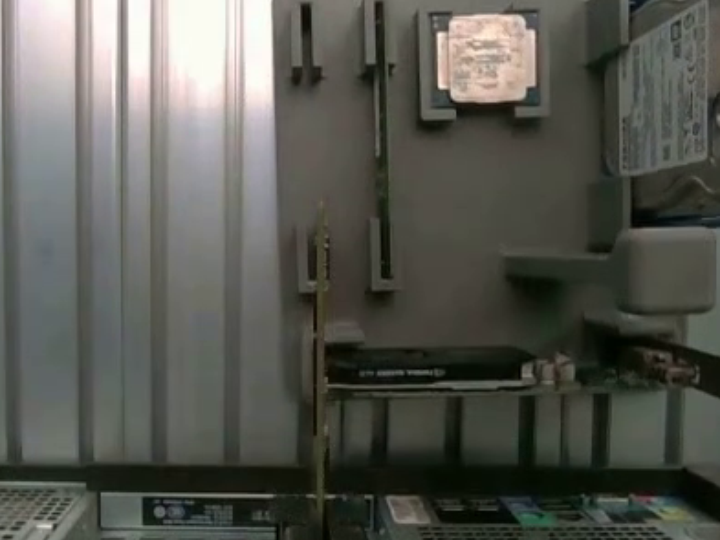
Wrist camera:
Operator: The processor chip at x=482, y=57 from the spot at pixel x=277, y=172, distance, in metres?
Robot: 0.115 m
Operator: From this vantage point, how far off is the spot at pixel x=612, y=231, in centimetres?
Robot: 36.2 cm
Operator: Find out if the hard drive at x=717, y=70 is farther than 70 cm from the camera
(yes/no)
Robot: no
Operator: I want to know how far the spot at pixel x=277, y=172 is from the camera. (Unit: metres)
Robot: 0.370 m
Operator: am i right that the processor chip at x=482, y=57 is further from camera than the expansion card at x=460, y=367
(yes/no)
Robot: yes
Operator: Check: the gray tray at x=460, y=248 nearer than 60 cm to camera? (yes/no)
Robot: yes
